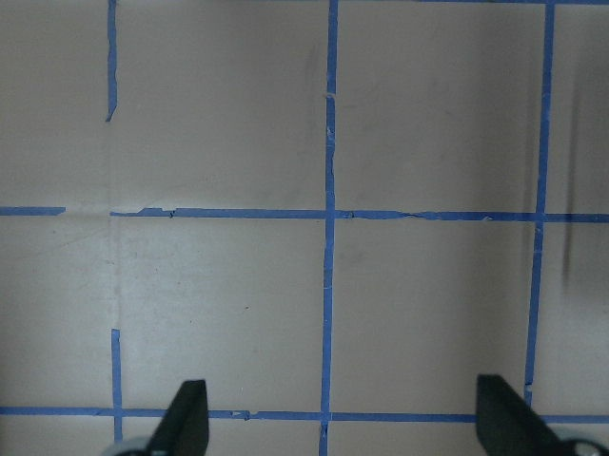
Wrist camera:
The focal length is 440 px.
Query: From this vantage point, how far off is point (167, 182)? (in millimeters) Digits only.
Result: 500
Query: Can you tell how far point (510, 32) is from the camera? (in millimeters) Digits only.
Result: 482
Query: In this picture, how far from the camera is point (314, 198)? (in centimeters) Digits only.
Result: 50
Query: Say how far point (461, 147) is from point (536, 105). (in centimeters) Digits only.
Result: 9
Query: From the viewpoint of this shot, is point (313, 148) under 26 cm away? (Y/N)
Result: N
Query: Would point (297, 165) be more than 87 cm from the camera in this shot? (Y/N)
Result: N
